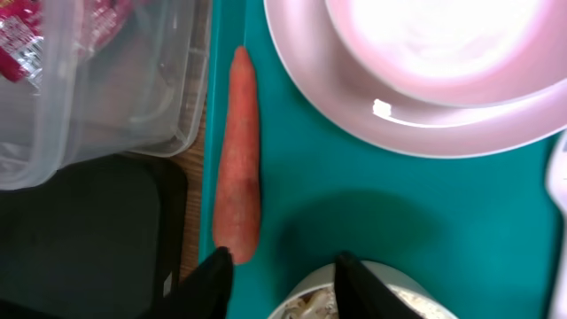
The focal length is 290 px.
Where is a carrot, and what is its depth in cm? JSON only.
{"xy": [236, 202], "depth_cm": 16.5}
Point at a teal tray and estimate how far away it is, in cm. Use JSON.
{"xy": [454, 220], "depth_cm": 16.7}
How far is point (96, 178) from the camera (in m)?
0.215
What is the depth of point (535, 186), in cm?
15.6
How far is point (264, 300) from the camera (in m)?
0.199
